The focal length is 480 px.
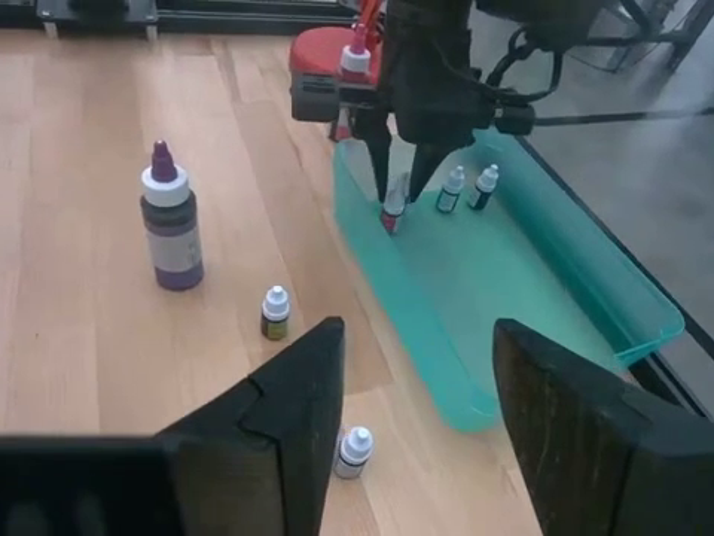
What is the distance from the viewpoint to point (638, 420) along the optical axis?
62mm

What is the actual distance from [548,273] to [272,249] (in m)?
0.250

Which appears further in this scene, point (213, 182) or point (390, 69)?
point (213, 182)

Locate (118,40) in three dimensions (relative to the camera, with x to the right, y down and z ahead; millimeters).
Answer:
(-288, -274, 589)

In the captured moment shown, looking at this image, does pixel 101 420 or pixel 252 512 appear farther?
pixel 101 420

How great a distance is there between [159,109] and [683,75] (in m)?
3.661

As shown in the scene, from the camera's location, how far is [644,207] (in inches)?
80.05

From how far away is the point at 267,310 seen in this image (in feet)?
1.088

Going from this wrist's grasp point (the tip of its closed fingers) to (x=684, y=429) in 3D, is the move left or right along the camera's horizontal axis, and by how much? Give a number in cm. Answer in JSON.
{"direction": "right", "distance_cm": 2.7}

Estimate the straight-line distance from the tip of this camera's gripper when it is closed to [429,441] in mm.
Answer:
235

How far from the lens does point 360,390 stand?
337mm

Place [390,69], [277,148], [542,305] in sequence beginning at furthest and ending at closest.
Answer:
[277,148], [542,305], [390,69]

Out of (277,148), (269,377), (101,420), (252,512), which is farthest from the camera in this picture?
(277,148)

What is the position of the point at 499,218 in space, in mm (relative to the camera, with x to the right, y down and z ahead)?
(143, -50, 485)

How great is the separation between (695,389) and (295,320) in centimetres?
155.4

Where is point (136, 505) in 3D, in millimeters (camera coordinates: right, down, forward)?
(-17, 18, 37)

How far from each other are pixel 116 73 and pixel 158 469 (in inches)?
24.05

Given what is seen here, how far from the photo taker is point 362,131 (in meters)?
0.358

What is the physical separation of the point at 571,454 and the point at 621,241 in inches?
80.44

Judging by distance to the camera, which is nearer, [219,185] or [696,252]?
[219,185]

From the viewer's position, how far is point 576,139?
2322 mm

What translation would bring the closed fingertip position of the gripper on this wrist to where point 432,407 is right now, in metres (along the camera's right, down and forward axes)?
(0.038, 0.079, 0.229)

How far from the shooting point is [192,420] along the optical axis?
6.4 centimetres

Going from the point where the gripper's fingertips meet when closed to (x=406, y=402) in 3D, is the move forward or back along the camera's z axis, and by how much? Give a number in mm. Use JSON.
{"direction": "forward", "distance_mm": 228}

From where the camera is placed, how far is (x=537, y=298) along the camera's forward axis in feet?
1.382

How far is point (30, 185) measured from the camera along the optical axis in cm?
41.1

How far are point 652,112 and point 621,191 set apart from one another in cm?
94.0
